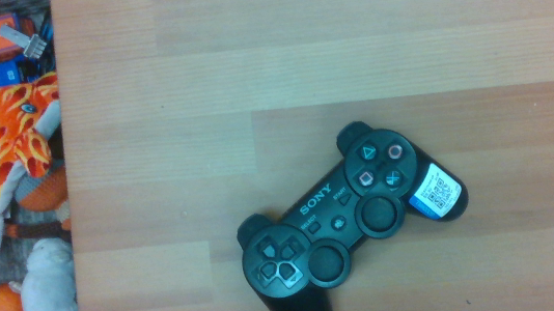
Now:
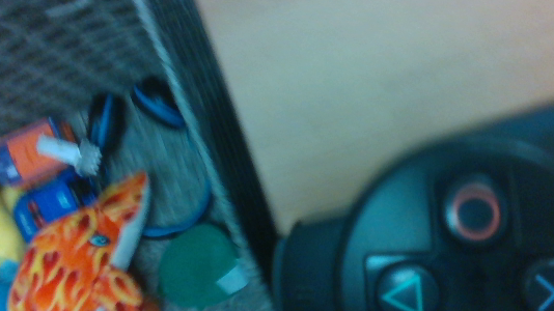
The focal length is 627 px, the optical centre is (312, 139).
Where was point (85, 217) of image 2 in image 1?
[22, 88]
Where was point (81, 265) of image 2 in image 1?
[9, 124]
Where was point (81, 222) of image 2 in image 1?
[17, 91]
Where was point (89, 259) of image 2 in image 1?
[17, 120]
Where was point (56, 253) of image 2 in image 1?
out of view
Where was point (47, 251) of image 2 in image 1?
out of view
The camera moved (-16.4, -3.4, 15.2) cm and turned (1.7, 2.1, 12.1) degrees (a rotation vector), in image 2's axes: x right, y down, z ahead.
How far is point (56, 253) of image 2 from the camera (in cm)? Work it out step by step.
Same point in image 1: out of view, so can't triangulate
Depth by eye ≈ 61.0 cm
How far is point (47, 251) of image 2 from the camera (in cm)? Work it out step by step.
Same point in image 1: out of view, so can't triangulate
Depth by eye ≈ 61.0 cm
